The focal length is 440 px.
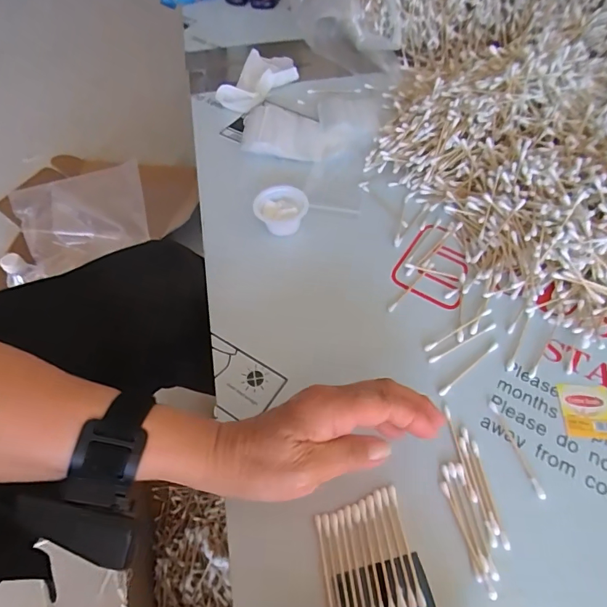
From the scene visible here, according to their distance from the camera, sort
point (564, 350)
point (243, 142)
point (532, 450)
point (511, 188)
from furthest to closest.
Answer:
1. point (243, 142)
2. point (511, 188)
3. point (564, 350)
4. point (532, 450)

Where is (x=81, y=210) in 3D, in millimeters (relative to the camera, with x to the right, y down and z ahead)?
(-487, -205, 968)

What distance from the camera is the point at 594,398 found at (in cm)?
34.4

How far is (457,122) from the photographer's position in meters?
0.458

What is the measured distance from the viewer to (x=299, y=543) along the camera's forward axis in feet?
1.086

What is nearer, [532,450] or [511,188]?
[532,450]

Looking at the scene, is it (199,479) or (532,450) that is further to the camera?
(532,450)

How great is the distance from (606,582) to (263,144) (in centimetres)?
48.2

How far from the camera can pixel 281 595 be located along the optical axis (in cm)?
31.4

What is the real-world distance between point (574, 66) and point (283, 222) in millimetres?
355

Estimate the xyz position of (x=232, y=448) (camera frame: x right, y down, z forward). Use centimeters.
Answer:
(-4.1, 8.5, 25.7)

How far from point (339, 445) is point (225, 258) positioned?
9.87 inches

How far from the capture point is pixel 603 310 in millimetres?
376

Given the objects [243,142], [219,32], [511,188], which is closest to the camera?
[511,188]

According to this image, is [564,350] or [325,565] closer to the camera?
[325,565]

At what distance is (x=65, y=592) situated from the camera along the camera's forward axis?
0.669 metres

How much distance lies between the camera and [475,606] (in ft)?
0.893

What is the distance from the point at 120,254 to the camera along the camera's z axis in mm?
410

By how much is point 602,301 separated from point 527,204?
0.108m

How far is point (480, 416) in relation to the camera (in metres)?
0.340

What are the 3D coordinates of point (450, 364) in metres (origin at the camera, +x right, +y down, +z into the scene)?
(0.124, 0.051, 0.364)

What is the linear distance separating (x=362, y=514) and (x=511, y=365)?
0.173 metres

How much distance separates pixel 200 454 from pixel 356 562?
0.432 ft
